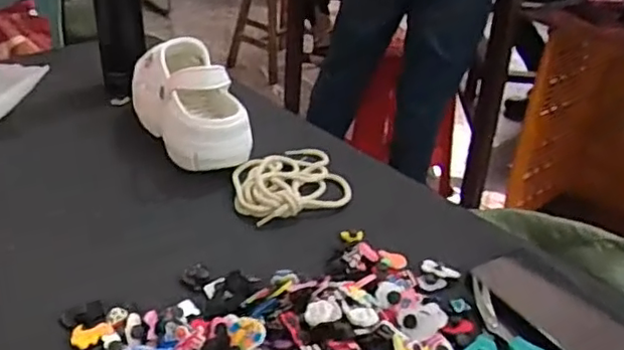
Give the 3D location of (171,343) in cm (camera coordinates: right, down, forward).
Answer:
(-10.9, 13.1, 49.3)

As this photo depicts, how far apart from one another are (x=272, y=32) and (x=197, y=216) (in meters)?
2.332

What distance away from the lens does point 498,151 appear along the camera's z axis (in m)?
2.062

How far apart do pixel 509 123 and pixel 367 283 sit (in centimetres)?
198.0

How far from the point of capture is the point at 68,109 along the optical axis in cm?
100.7

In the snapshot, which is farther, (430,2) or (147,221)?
(430,2)

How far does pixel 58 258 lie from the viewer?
99.0 centimetres

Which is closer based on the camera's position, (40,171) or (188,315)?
(188,315)

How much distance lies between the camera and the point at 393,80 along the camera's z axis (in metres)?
1.839

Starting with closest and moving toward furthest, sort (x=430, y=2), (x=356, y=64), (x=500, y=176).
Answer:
(x=430, y=2) → (x=356, y=64) → (x=500, y=176)

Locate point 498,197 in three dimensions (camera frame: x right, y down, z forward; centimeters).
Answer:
(60.9, 7.4, 212.1)

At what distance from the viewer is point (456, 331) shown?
528mm

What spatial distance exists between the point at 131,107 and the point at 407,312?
502 mm

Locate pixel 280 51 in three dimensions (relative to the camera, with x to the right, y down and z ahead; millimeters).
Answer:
(-141, -545, 2849)

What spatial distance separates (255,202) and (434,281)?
0.199 m

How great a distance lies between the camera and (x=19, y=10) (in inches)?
57.41

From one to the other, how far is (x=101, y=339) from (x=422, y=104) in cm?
143.4

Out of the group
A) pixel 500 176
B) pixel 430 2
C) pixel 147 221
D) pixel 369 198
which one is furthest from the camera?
pixel 500 176

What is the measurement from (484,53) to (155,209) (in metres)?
1.405

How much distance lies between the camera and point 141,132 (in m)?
0.793

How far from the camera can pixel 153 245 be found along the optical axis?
66.6 cm

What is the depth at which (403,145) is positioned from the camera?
75.09 inches

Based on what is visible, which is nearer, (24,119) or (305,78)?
(24,119)
